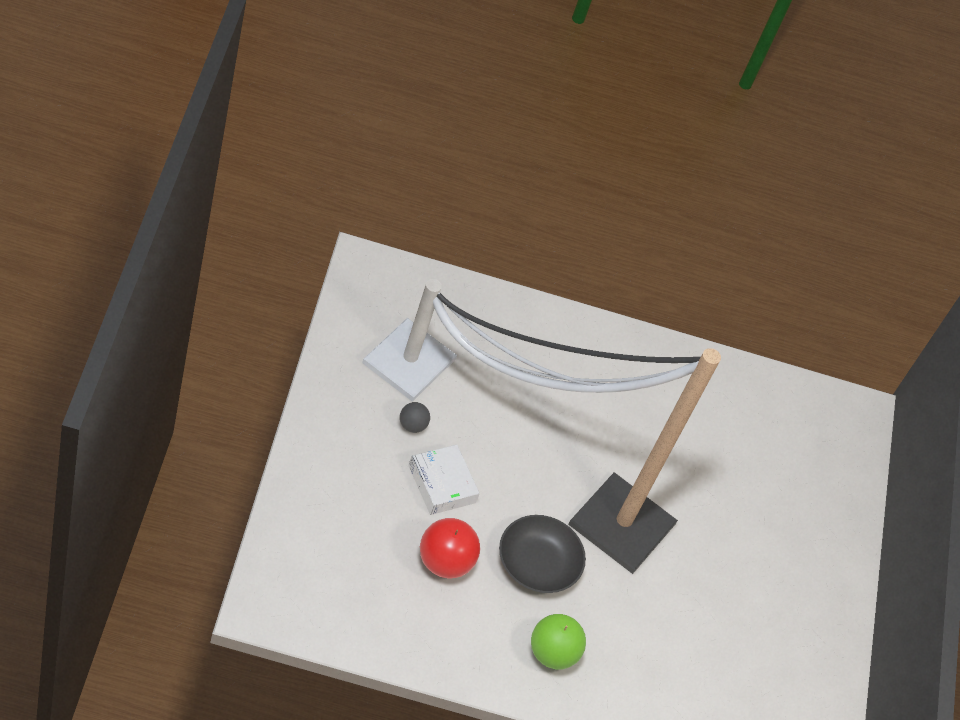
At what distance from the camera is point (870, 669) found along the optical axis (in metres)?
2.80

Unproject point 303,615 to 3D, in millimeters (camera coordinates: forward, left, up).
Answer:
(2669, 229, -331)

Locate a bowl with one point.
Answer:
(542, 553)

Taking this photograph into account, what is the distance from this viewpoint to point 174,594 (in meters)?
3.40

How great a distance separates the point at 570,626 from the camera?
266.8 cm

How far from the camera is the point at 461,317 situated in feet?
9.14

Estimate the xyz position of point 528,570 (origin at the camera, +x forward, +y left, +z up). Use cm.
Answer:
(277.4, -6.5, -28.4)

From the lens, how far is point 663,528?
2845 mm

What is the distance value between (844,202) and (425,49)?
3.003ft

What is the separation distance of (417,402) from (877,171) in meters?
1.77

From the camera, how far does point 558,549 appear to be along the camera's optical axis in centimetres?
280.2

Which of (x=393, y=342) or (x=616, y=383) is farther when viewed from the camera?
(x=393, y=342)

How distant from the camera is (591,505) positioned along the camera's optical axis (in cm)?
284.1

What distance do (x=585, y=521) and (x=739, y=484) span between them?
254 millimetres

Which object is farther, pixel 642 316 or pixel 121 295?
pixel 642 316

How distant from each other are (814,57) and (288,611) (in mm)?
2254

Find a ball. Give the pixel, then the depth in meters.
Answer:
(414,417), 2.833 meters

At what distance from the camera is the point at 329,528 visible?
2.75 m

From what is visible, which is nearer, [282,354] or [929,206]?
[282,354]
